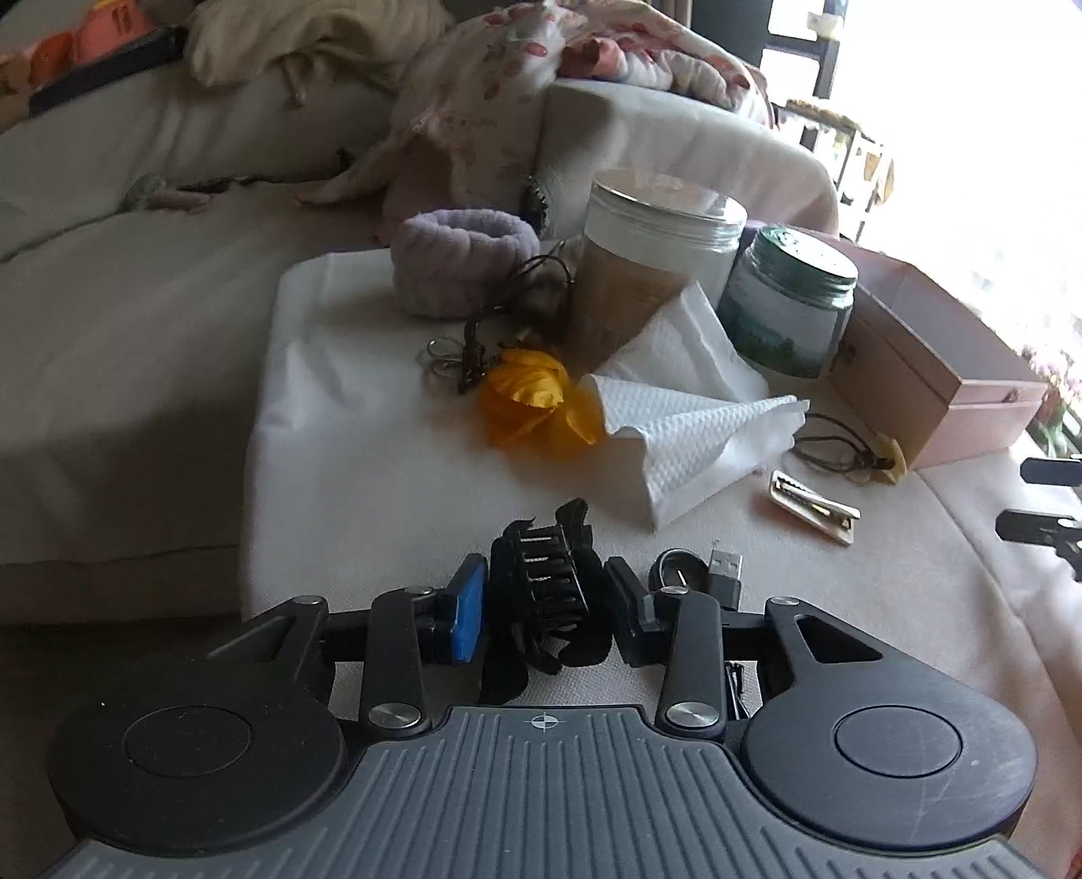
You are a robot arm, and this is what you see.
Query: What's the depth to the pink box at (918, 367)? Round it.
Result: 23 centimetres
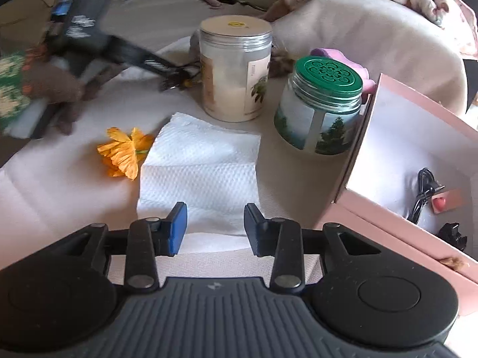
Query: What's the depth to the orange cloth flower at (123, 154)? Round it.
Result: 21 centimetres
